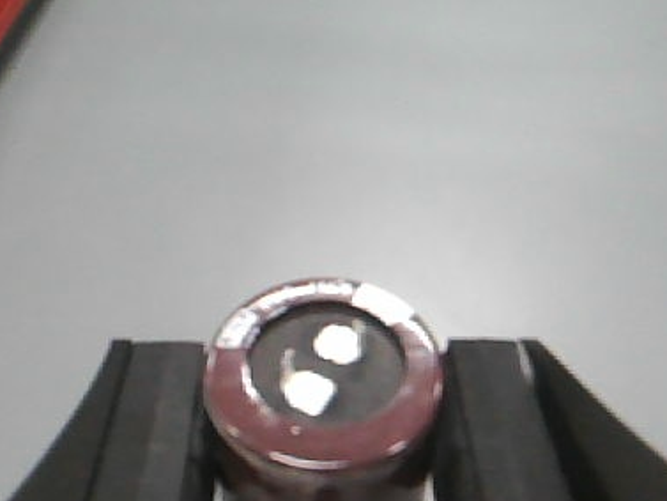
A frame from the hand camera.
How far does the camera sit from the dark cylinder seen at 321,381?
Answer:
13 centimetres
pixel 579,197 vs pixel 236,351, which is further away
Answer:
pixel 579,197
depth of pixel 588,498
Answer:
11 centimetres
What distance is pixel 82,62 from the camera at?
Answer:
177 centimetres
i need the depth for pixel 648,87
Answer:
169 centimetres
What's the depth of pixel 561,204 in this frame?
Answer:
151 centimetres
